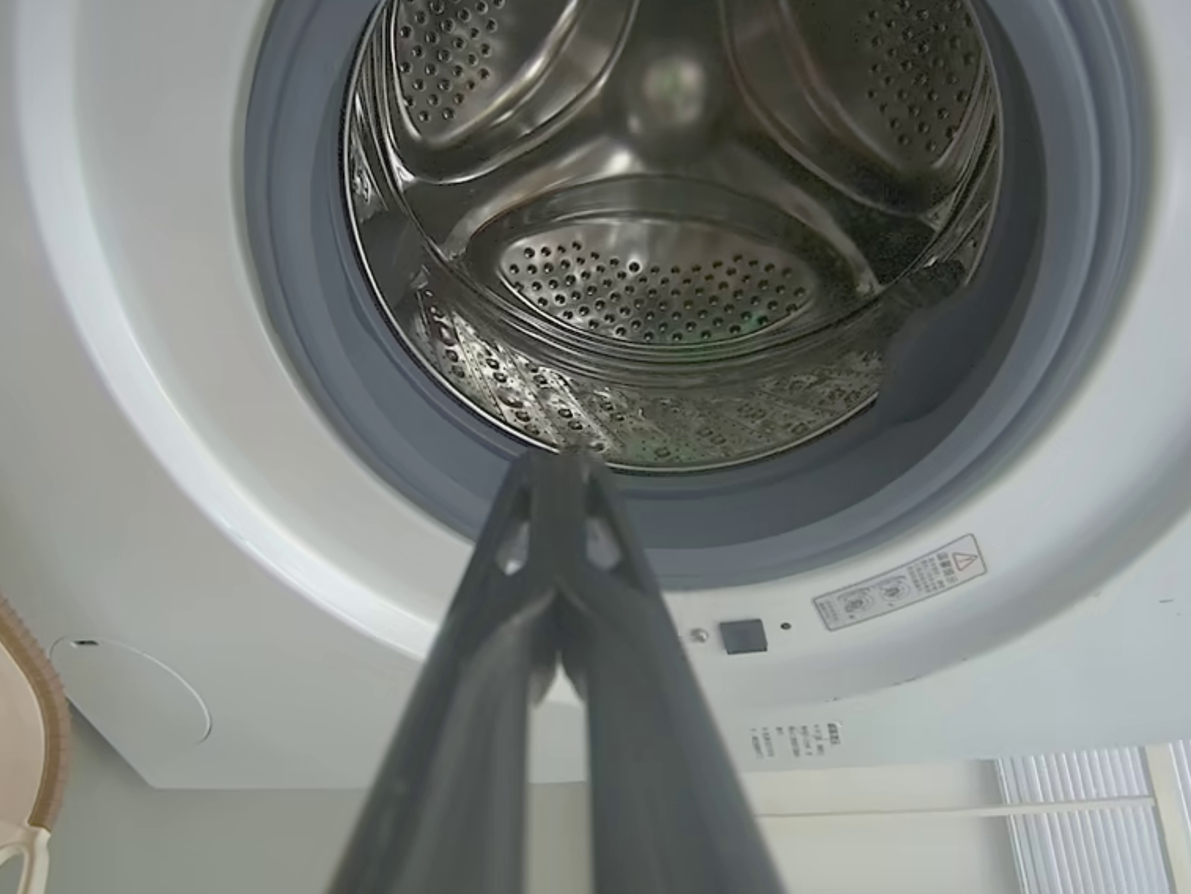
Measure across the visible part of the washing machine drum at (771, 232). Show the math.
Real span ≈ 32.9 cm
Edge pixels: (255, 232), (1103, 232)
Apparent span = 1103 - 255 = 848 px
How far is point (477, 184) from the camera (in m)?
0.70
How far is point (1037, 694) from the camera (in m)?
0.38
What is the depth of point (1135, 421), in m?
0.31
